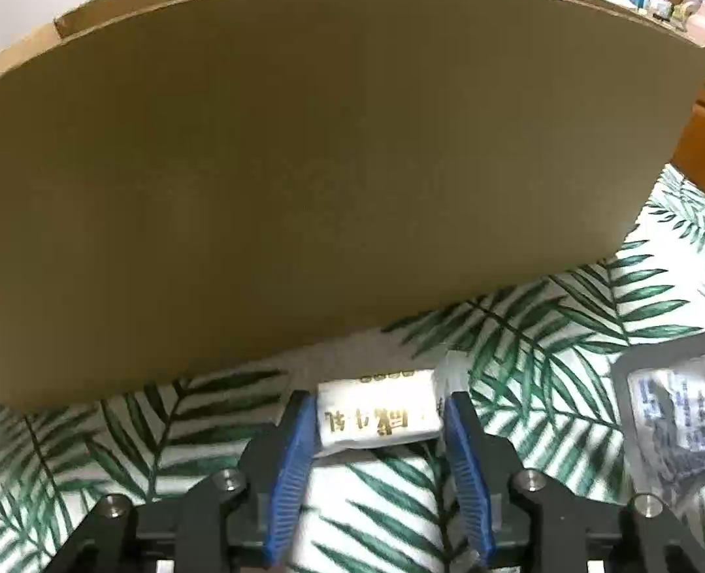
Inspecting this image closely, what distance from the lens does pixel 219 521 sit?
6.4 centimetres

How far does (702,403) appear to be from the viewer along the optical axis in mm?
79

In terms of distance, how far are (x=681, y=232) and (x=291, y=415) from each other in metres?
0.260

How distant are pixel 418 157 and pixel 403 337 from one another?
0.256 feet

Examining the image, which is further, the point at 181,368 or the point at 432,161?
the point at 181,368

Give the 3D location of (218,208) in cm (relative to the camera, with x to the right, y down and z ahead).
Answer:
(-3.1, -1.8, 8.9)

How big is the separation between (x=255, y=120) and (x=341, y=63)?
2.1cm

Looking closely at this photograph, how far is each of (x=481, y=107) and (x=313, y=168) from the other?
0.044 m

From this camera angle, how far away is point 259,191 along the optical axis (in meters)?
0.089

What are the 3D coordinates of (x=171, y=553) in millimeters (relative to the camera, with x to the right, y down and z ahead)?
(-38, 53, 62)

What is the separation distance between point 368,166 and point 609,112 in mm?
82

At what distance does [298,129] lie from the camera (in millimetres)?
80

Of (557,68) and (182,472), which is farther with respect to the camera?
(182,472)

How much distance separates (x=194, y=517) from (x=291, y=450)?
0.105 feet

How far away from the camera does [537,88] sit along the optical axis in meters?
0.087

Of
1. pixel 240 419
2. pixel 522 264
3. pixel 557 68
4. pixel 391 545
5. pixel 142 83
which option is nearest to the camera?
pixel 142 83

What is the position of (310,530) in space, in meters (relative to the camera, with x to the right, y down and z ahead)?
(-0.014, 0.075, 0.107)

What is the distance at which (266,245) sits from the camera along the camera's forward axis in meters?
0.103

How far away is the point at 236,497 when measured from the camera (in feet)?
0.234

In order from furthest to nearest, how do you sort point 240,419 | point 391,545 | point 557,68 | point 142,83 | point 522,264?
point 522,264 → point 240,419 → point 391,545 → point 557,68 → point 142,83

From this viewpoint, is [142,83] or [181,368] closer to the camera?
[142,83]

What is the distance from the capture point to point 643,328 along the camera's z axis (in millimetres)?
153

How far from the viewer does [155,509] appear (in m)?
0.068
